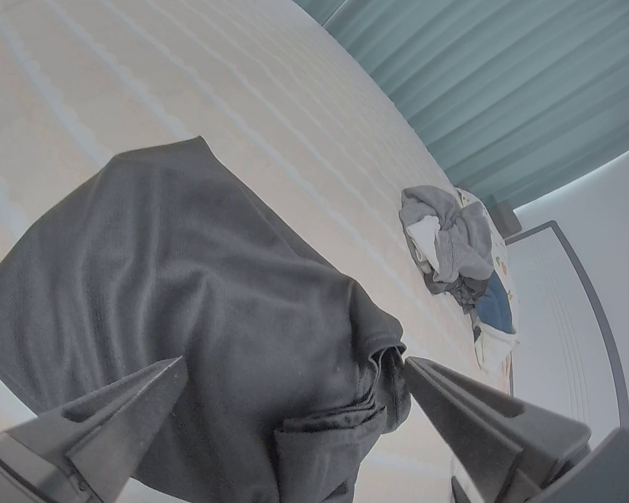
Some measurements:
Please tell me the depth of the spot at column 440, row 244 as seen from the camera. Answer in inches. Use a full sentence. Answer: The camera sees the spot at column 440, row 244 at a depth of 15.1 in.
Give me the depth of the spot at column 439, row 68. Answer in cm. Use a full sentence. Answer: The camera is separated from the spot at column 439, row 68 by 105.7 cm.
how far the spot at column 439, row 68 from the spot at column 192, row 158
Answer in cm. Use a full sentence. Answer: The estimated distance from the spot at column 192, row 158 to the spot at column 439, row 68 is 155.4 cm.
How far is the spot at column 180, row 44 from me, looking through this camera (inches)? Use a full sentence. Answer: The spot at column 180, row 44 appears at a camera distance of 8.6 in.
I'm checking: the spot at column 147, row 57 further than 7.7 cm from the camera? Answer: Yes
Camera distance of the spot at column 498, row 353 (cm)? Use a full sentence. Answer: Seen from the camera, the spot at column 498, row 353 lies at a depth of 48.0 cm.
